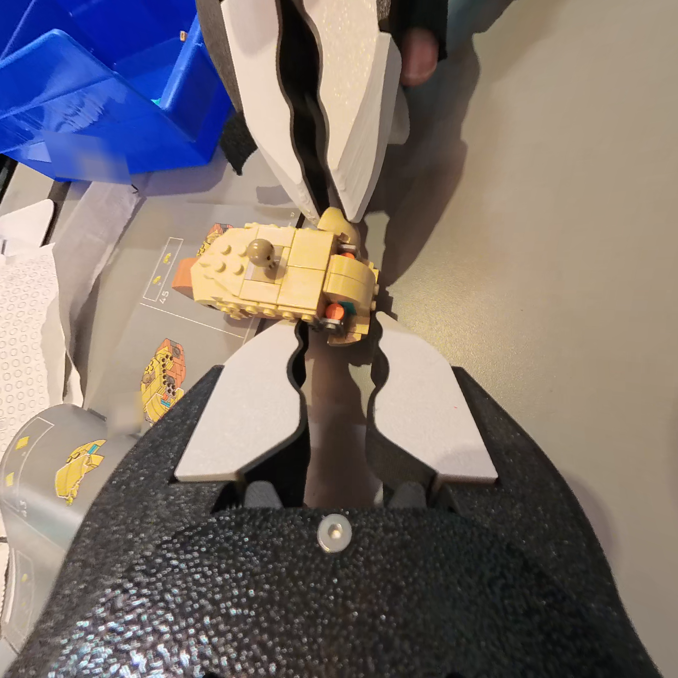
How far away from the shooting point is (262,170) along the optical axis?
0.221 meters

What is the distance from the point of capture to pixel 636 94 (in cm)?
13.4

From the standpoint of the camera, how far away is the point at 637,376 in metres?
0.108

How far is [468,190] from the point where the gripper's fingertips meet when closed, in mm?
100

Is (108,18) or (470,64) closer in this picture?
(470,64)

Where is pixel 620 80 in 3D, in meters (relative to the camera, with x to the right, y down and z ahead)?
(0.137, -0.126, 0.138)

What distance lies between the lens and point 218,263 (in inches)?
4.51

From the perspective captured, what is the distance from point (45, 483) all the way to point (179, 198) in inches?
8.90

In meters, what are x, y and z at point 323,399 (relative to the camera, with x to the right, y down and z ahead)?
(-0.008, 0.033, 0.153)

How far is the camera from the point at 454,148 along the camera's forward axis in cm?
16.3

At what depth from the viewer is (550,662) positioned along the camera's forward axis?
0.121ft

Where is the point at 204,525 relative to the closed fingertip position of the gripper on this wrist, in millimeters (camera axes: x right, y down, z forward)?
(-23, 43, -93)

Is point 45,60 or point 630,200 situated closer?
point 630,200

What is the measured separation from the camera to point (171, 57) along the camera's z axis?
0.324 meters

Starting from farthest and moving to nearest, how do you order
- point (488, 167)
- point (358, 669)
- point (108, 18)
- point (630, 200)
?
1. point (108, 18)
2. point (488, 167)
3. point (630, 200)
4. point (358, 669)

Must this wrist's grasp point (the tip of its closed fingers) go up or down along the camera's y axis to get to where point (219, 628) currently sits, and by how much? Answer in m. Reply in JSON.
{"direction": "down", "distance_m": 0.051}

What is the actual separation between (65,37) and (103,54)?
338 mm

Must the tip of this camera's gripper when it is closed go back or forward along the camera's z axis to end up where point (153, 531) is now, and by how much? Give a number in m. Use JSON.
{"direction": "back", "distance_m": 0.091}

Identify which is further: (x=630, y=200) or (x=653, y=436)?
(x=630, y=200)

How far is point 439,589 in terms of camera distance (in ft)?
0.140

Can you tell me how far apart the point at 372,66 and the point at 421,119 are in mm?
105

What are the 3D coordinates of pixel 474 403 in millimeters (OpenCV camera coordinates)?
(38, 18, 79)

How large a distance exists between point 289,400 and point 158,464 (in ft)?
0.108

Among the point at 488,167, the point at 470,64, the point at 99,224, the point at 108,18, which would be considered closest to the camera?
the point at 488,167

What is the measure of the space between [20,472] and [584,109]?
1.206ft

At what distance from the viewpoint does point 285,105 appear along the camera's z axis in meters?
0.111

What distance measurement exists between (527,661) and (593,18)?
266 millimetres
